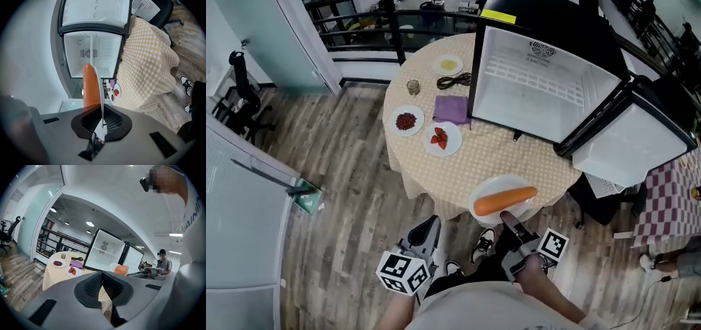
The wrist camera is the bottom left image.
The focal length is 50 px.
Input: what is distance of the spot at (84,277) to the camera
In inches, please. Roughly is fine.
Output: 3 inches.
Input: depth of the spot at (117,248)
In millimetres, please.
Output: 683 millimetres.
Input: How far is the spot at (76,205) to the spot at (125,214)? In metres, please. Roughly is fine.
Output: 2.78 metres.
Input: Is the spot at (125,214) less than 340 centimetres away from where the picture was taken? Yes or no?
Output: Yes.
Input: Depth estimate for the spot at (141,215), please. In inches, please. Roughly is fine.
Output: 67 inches.
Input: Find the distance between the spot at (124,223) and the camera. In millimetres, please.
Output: 1466 millimetres.
